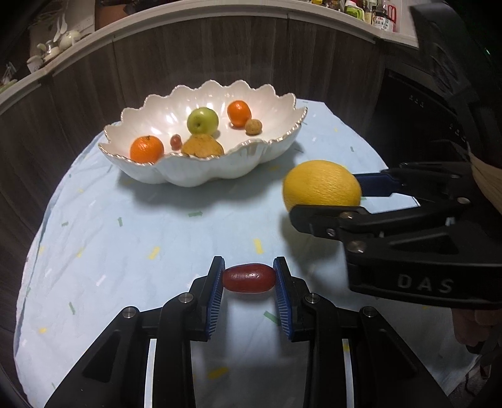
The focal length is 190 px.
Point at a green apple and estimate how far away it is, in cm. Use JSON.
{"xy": [203, 119], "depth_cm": 24.8}
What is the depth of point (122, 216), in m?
0.186
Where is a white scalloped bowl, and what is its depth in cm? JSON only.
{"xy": [162, 116], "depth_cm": 29.4}
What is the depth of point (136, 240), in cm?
16.7
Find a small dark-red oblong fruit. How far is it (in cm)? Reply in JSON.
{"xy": [250, 278], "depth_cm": 10.7}
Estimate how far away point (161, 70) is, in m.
0.469
